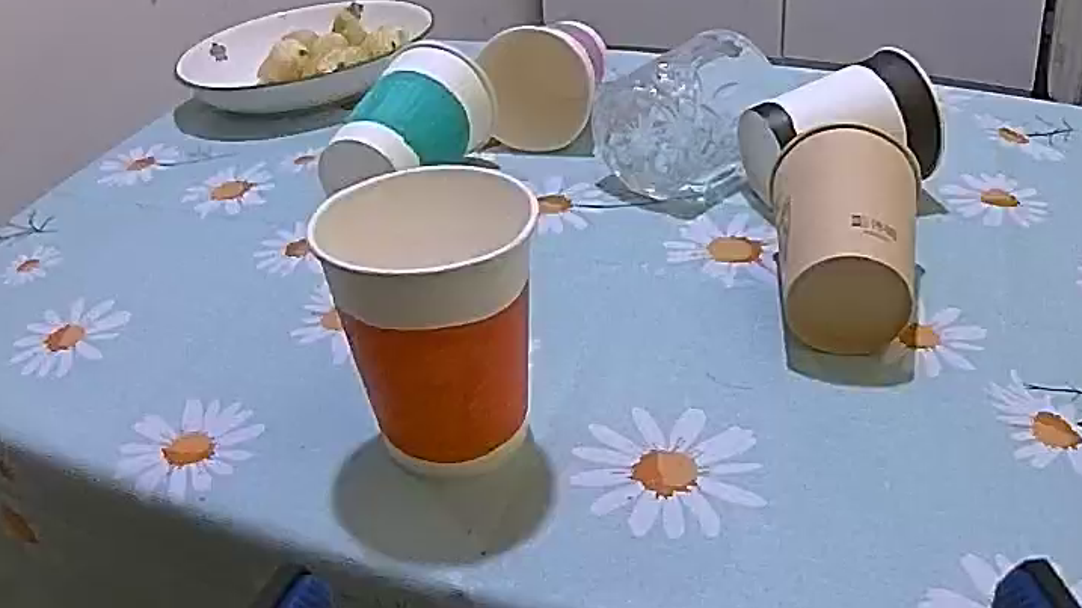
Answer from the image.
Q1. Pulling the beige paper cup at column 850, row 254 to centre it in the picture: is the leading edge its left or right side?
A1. left

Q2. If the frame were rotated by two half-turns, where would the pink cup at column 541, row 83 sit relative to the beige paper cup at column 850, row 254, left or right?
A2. left

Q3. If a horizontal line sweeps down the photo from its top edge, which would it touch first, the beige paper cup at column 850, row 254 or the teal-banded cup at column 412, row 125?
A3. the teal-banded cup

